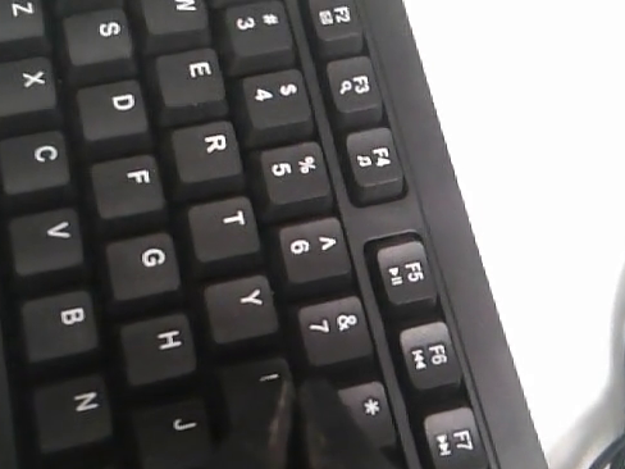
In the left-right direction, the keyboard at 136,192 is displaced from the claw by 35 millimeters left.
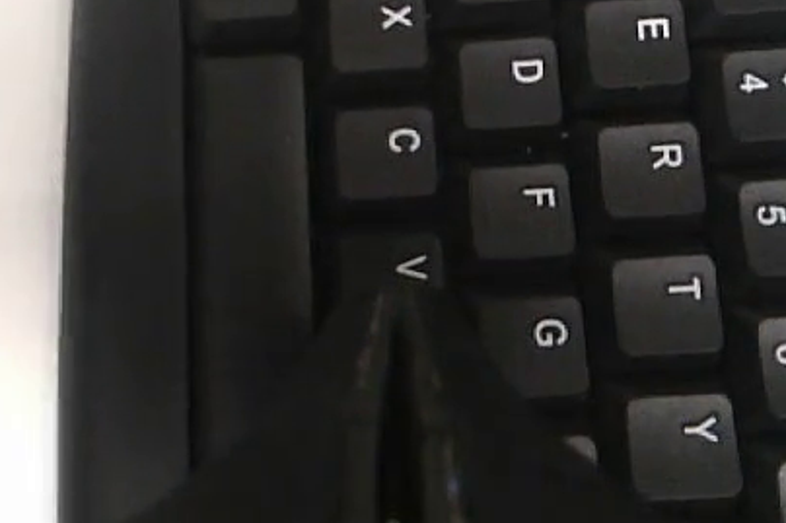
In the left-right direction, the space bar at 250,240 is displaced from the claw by 21 millimeters left.
